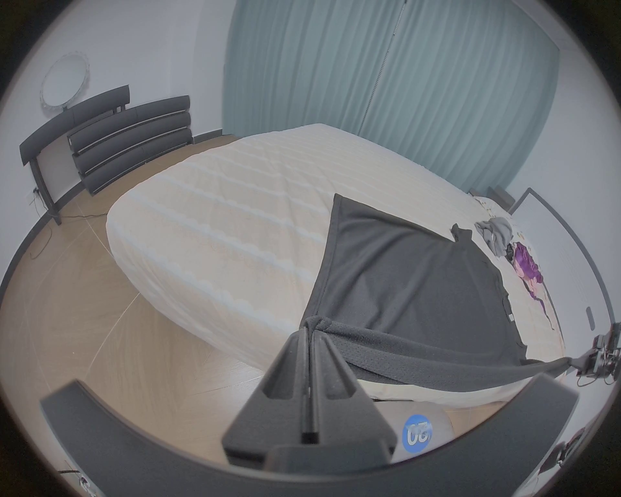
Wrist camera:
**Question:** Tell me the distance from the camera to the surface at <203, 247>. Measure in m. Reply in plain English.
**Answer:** From the viewpoint of this photo, the surface at <203, 247> is 0.217m away.

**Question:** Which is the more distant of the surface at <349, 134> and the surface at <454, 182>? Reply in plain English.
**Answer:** Of the surface at <349, 134> and the surface at <454, 182>, the more distant from the viewpoint is the surface at <454, 182>.

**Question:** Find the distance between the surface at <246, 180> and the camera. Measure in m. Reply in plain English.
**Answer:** The distance from the camera to the surface at <246, 180> is 0.351m.

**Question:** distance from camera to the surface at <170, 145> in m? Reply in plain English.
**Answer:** The camera is separated from the surface at <170, 145> by 1.239m.

